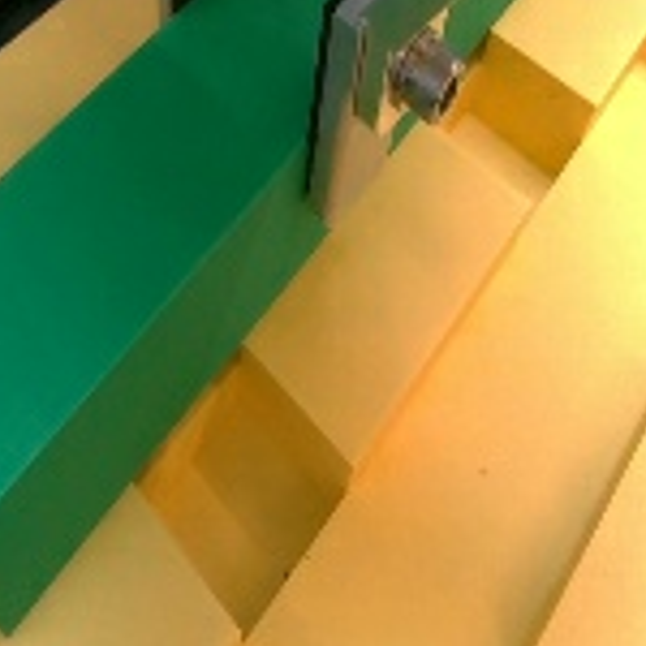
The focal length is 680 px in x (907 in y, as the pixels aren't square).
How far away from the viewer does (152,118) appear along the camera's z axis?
12.2 cm

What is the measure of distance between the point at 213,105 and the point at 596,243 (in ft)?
0.347

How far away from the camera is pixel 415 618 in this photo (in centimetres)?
14.1

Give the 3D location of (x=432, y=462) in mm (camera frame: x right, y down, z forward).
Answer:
(23, 22, 154)

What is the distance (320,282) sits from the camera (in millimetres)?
159

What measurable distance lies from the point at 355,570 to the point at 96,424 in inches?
2.41

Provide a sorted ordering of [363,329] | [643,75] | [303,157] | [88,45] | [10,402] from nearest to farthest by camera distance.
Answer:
[10,402] < [303,157] < [363,329] < [88,45] < [643,75]

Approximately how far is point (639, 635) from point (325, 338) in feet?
0.234

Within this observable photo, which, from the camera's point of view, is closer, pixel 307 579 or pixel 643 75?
pixel 307 579

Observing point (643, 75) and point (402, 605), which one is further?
point (643, 75)

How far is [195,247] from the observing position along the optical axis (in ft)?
0.371

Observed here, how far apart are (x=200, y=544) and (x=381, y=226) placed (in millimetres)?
71

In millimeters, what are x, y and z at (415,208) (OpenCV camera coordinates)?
(22, -21, 169)

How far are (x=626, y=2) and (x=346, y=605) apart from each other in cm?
15.3

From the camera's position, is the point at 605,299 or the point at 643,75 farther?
the point at 643,75

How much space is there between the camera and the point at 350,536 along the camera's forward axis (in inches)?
5.74

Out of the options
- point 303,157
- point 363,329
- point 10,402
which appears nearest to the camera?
point 10,402

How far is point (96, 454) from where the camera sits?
112mm

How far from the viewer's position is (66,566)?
129 millimetres

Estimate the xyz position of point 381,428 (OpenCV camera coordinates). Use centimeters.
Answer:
(1.2, 1.6, 14.7)

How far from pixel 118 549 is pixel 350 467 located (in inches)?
1.91

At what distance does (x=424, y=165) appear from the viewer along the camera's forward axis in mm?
174

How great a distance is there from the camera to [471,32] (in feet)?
0.598
